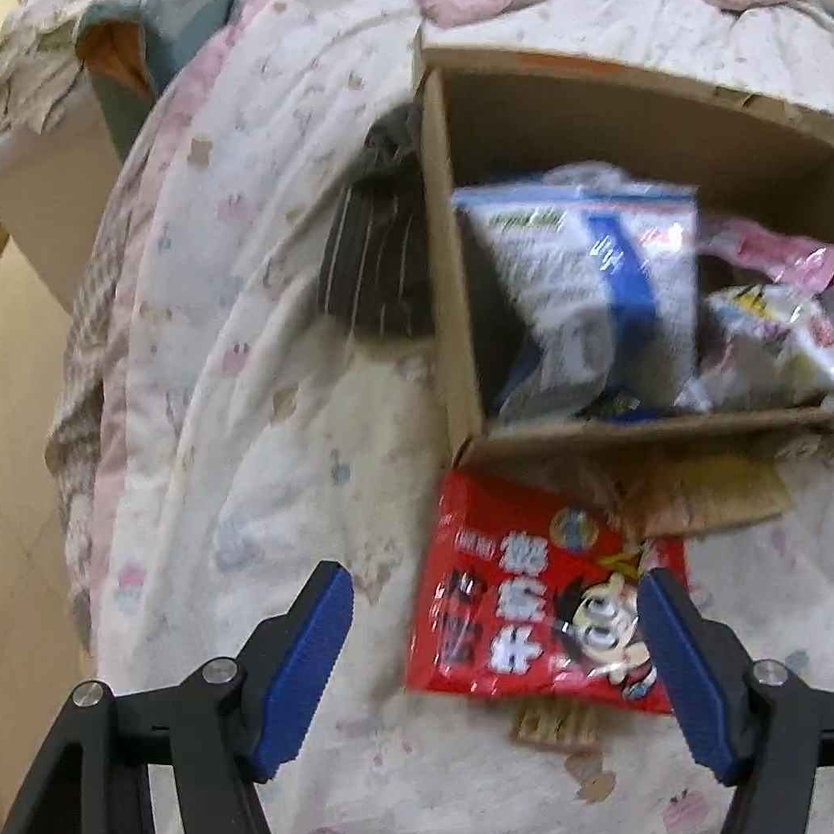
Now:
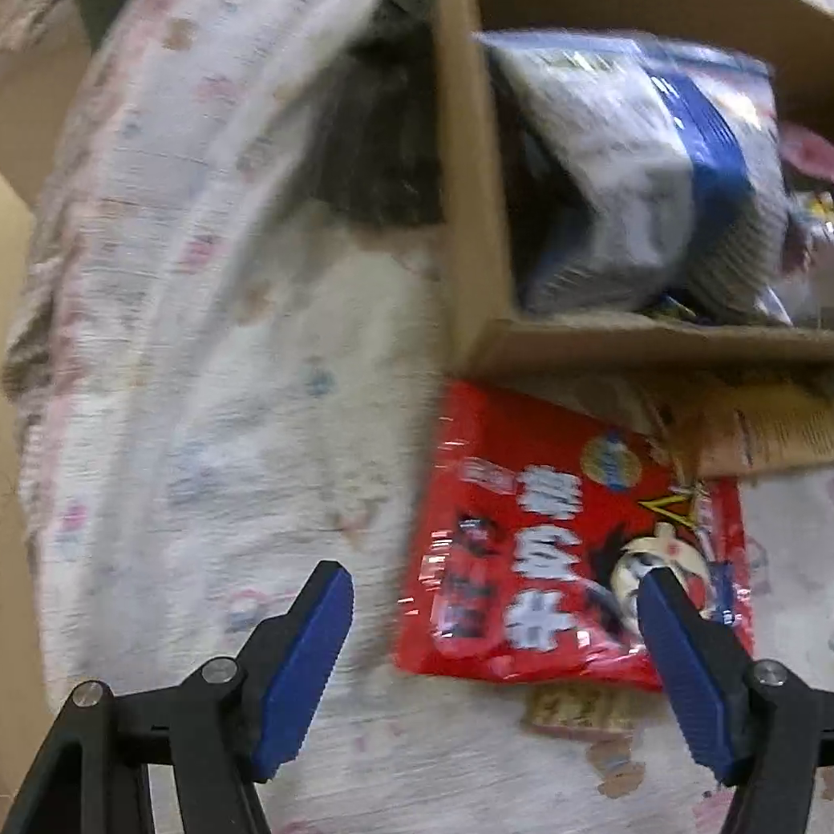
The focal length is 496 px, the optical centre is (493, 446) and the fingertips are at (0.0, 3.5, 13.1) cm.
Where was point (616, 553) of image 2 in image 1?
[577, 599]
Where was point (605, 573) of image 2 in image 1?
[569, 614]
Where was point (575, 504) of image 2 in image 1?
[544, 561]
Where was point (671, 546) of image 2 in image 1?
[623, 593]
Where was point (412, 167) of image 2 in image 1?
[407, 287]
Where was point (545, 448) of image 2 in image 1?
[521, 520]
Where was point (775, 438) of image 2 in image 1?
[713, 500]
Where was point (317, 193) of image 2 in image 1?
[328, 309]
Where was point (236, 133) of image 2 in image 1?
[256, 251]
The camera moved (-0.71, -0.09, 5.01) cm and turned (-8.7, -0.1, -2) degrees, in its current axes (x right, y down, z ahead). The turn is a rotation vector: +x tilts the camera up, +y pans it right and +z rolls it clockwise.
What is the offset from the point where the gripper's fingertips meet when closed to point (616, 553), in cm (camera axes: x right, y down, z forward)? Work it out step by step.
Match in image 1: (577, 599)
Lens distortion: small
Corrected for the turn = (577, 599) rotated by (8.7, 0.1, 2) degrees = (571, 522)
Shift in x = 571 - 616 = -45 px
Pixels from centre = 571 - 493 = 78 px
Depth = (focal length * move right - pixels from centre * move ahead) / shift = (496 * (-0.71) - 78 * 5.01) / (-45) = (-352.16 - 390.78) / (-45) = -742.94 / (-45) = 16.5 cm
Right of the camera: about 4.2 cm
Down from the camera: about 3.7 cm
From the fingertips = (right, down, depth) - fingertips = (4.2, 3.7, 16.5) - (0.0, 3.5, 13.1) = (4.2, 0.2, 3.4) cm
Between the fingers? no
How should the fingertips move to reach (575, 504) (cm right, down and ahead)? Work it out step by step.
Match in image 1: (544, 561)
Lens distortion: small
Corrected for the turn = (544, 561) rotated by (8.7, 0.1, 2) degrees = (541, 485)
Shift in x = 541 - 575 = -34 px
Pixels from centre = 541 - 493 = 48 px
Depth = (focal length * move right - pixels from centre * move ahead) / shift = (496 * (-0.71) - 48 * 5.01) / (-34) = (-352.16 - 240.48) / (-34) = -592.64 / (-34) = 17.4 cm
Right of the camera = (x - centre x) * depth / focal length = (575 - 493) * 17.4 / 496 = 2.9 cm
Down from the camera = (y - centre y) * depth / focal length = (504 - 446) * 17.4 / 496 = 2.0 cm
From the fingertips = (right, down, depth) - fingertips = (2.9, 2.0, 17.4) - (0.0, 3.5, 13.1) = (2.9, -1.5, 4.3) cm
Between the fingers? no
